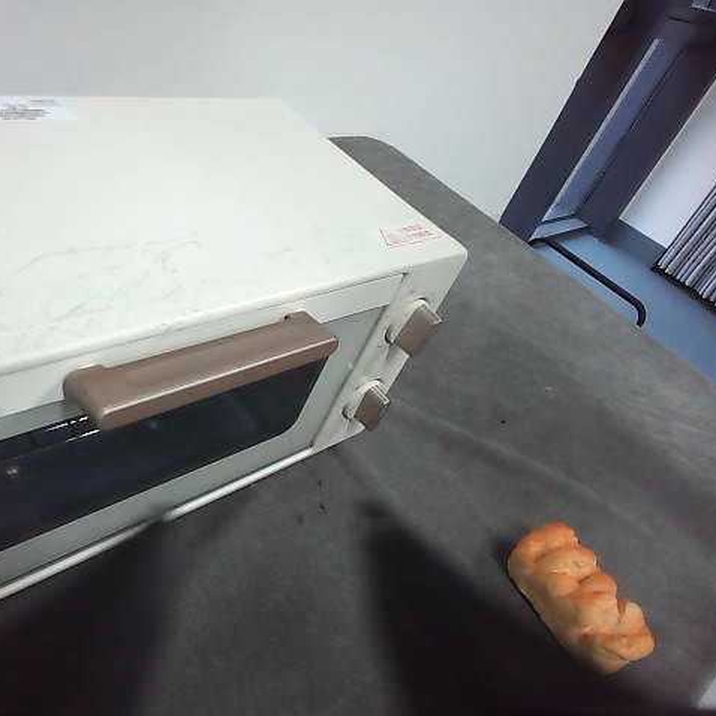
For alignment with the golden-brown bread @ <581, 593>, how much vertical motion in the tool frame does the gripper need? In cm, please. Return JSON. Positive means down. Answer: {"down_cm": 24.0}
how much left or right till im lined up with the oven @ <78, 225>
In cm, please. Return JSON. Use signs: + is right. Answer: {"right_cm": -9.1}
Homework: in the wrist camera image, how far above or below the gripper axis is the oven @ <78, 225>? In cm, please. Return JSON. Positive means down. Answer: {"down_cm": -1.8}
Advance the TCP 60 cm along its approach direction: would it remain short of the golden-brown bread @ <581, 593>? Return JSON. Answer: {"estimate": false}
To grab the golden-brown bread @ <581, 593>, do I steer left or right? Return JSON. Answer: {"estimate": "right"}
